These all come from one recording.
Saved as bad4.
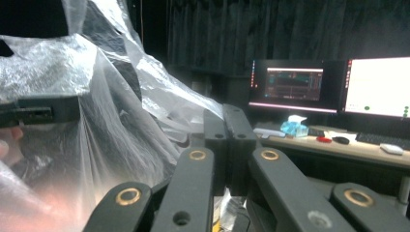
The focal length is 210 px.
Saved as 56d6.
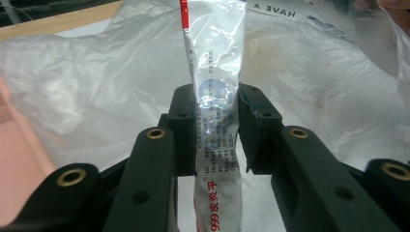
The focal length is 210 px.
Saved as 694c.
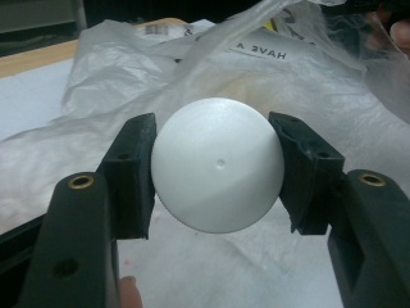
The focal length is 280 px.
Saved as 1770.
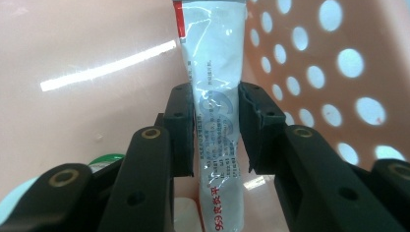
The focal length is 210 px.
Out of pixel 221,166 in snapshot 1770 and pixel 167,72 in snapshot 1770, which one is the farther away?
pixel 167,72 in snapshot 1770
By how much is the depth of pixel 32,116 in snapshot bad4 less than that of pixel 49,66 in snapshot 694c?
0.22 metres
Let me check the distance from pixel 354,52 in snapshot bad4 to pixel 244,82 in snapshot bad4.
around 0.88 metres
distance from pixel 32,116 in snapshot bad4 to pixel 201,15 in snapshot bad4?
around 2.33 metres
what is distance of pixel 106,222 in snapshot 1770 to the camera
around 0.05 metres
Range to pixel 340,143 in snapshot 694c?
around 0.34 metres
